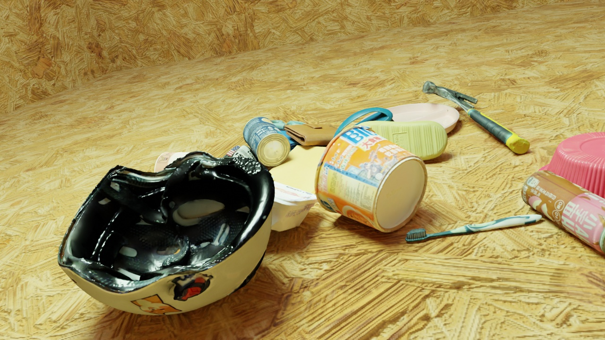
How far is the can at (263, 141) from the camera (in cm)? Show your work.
Edges: (248, 122), (283, 161)
Real size across the line of sight ≈ 11.5 cm
Size in the image = √((283 - 248)² + (161 - 122)²) = 52 px
Focal length ≈ 430 px
Depth = focal length · real size / size in the image = 430 · 11.5 / 52 = 95.1 cm
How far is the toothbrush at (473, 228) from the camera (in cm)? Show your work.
Edges: (405, 236), (541, 216)
Real size across the line of sight ≈ 19.3 cm
Size in the image = √((541 - 405)² + (236 - 216)²) = 137 px
Depth = focal length · real size / size in the image = 430 · 19.3 / 137 = 60.6 cm
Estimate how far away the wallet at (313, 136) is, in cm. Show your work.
Edges: (283, 129), (336, 129)
Real size across the line of sight ≈ 12.2 cm
Size in the image = 336 - 283 = 53 px
Depth = focal length · real size / size in the image = 430 · 12.2 / 53 = 99.0 cm
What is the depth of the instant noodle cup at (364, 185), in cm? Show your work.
Edges: (322, 155), (419, 205)
Real size across the line of sight ≈ 16.6 cm
Size in the image = √((419 - 322)² + (205 - 155)²) = 109 px
Depth = focal length · real size / size in the image = 430 · 16.6 / 109 = 65.5 cm
